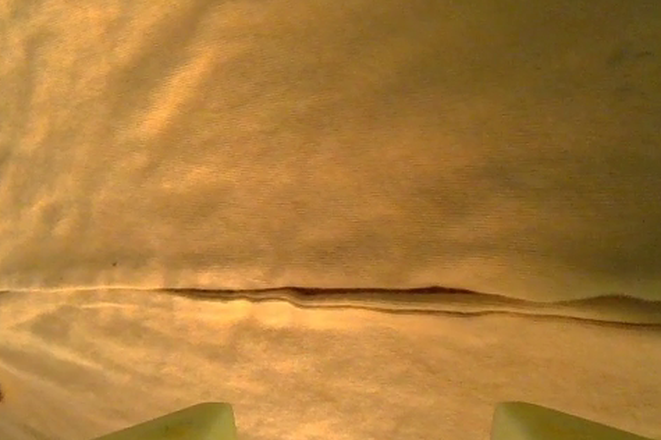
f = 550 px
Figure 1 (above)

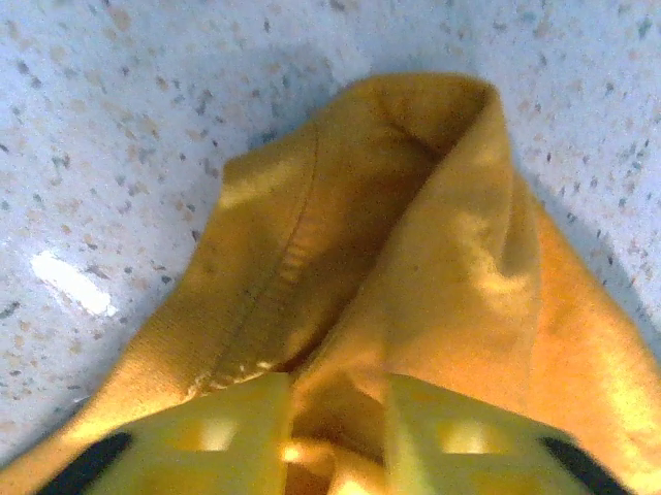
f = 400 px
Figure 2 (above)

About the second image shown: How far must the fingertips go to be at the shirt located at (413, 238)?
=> About 4.1 centimetres.
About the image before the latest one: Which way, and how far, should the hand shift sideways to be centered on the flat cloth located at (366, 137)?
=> 0.1 centimetres to the right.
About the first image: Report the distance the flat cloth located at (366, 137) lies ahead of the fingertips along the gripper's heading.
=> About 4.8 centimetres.
